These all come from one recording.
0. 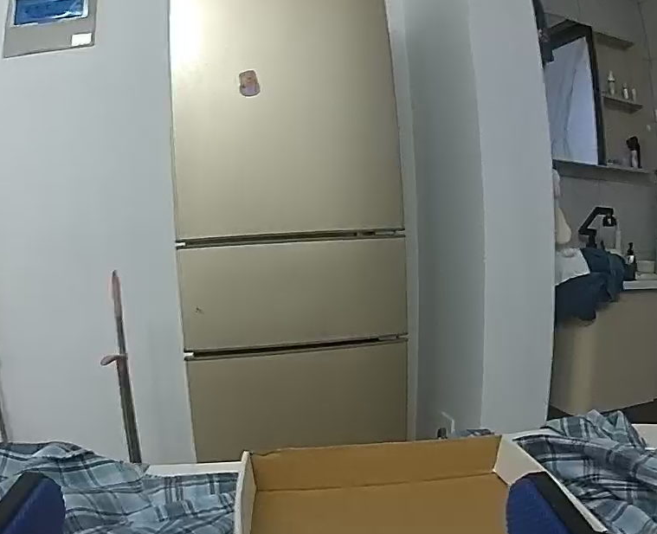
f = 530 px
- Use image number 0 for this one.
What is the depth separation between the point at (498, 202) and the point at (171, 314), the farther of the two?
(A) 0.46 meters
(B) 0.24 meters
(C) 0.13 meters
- B
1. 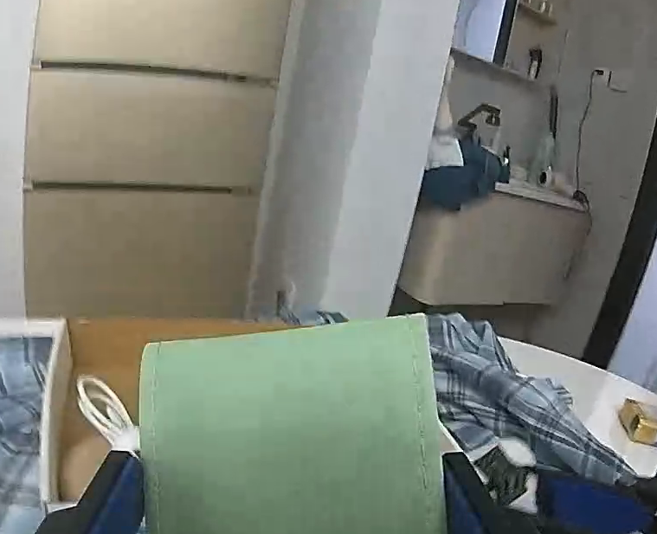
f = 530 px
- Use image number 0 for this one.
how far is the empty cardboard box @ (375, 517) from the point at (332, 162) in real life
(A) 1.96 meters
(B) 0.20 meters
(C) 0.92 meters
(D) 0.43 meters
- C
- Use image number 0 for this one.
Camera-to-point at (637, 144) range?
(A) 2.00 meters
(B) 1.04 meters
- A
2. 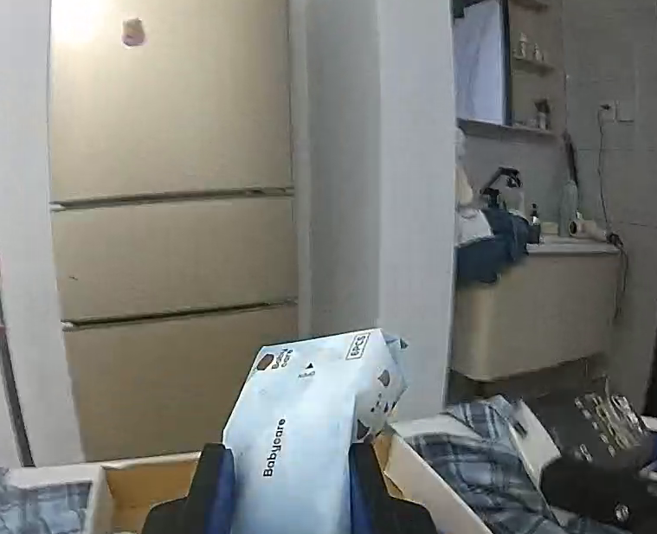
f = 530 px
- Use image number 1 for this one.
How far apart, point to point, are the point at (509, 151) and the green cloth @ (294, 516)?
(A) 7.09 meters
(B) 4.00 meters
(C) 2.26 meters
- C
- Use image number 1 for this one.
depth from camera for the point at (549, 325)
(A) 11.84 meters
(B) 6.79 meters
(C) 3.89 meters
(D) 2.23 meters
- D
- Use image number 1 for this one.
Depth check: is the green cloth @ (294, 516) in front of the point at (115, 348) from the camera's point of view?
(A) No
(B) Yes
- B
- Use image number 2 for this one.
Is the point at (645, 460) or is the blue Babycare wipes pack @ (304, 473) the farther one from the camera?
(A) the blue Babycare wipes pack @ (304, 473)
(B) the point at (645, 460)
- B
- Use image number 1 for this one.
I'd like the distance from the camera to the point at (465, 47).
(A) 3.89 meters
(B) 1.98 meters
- B
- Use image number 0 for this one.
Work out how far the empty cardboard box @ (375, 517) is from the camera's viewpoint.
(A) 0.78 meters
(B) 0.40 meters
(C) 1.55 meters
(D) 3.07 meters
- B
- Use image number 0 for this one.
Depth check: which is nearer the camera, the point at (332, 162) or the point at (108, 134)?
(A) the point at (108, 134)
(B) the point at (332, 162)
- B
